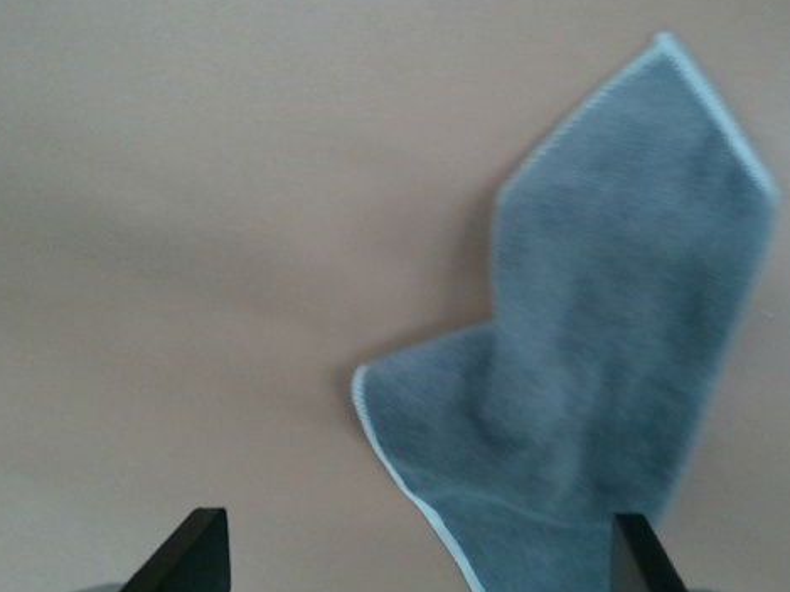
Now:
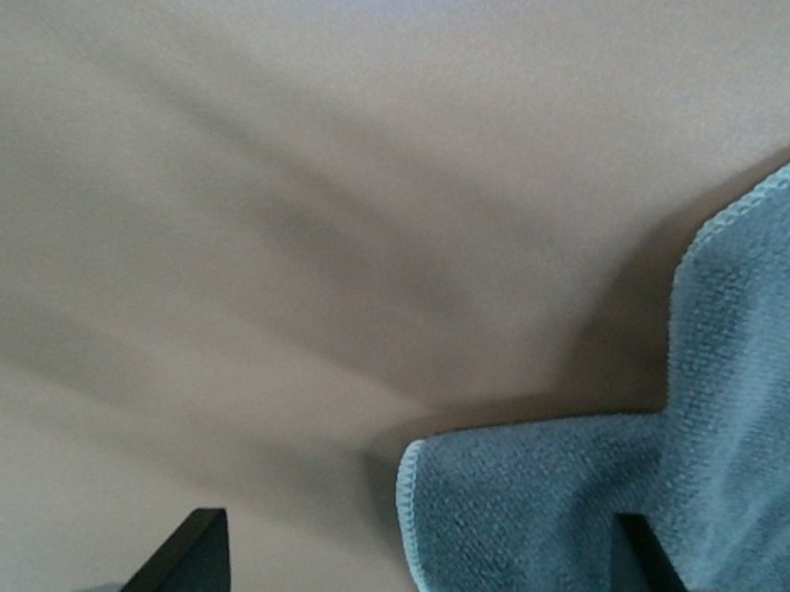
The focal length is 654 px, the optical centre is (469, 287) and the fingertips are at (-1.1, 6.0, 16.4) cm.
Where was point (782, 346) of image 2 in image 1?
[571, 258]
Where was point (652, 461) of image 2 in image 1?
[503, 347]
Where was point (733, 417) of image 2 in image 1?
[550, 310]
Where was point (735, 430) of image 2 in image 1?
[555, 319]
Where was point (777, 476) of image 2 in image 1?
[600, 347]
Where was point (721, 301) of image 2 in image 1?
[514, 235]
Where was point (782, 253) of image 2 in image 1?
[545, 198]
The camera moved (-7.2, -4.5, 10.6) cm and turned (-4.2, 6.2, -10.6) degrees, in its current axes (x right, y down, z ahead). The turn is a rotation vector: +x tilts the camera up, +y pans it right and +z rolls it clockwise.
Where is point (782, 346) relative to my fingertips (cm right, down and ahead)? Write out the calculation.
Same point in image 1: (571, 258)
Lens distortion: small
Corrected for the turn = (571, 258) rotated by (4.2, -6.2, 10.6) degrees = (508, 223)
Disparity in x = 508 − 782 = -274 px
Pixels from centre = 508 − 469 = 39 px
Depth = (focal length × move right − pixels from centre × move ahead) ÷ disparity = (654 × (-7.2) − 39 × 10.6) ÷ (-274) = (-4708.8 − 413.4) ÷ (-274) = -5122.2 ÷ (-274) = 18.7 cm
Right of the camera = (x − centre x) × depth ÷ focal length = (782 − 469) × 18.7 ÷ 654 = 8.9 cm
Down from the camera = (y − centre y) × depth ÷ focal length = (346 − 287) × 18.7 ÷ 654 = 1.7 cm
Offset = (right, down, depth) − fingertips = (8.9, 1.7, 18.7) − (-1.1, 6.0, 16.4) = (10.0, -4.3, 2.3) cm
Between the fingers? no
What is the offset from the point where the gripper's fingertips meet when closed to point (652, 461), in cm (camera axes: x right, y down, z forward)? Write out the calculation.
Same point in image 1: (503, 347)
Lens distortion: small
Corrected for the turn = (503, 347) rotated by (4.2, -6.2, 10.6) degrees = (425, 298)
Disparity in x = 425 − 652 = -227 px
Pixels from centre = 425 − 469 = -44 px
Depth = (focal length × move right − pixels from centre × move ahead) ÷ disparity = (654 × (-7.2) − (-44) × 10.6) ÷ (-227) = (-4708.8 − (-466.4)) ÷ (-227) = -4242.4 ÷ (-227) = 18.7 cm
Right of the camera = (x − centre x) × depth ÷ focal length = (652 − 469) × 18.7 ÷ 654 = 5.2 cm
Down from the camera = (y − centre y) × depth ÷ focal length = (461 − 287) × 18.7 ÷ 654 = 5.0 cm
Offset = (right, down, depth) − fingertips = (5.2, 5.0, 18.7) − (-1.1, 6.0, 16.4) = (6.3, -1.0, 2.3) cm
Between the fingers? no
